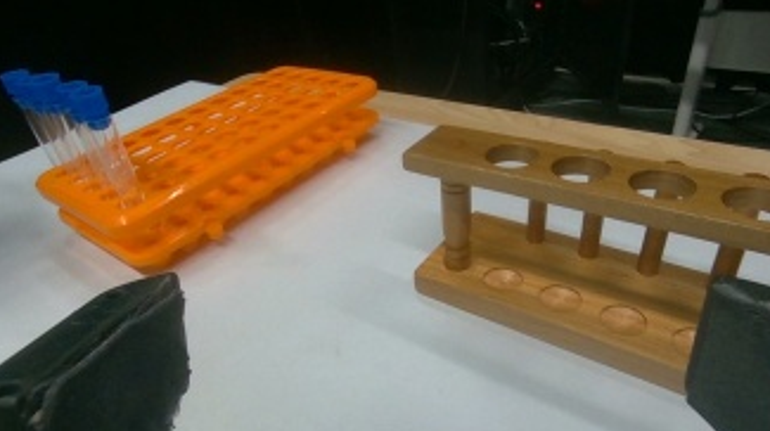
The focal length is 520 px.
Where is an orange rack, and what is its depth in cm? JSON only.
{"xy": [219, 157], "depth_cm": 35.6}
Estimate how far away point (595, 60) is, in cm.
168.1
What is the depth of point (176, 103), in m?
0.597
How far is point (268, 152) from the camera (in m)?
0.358
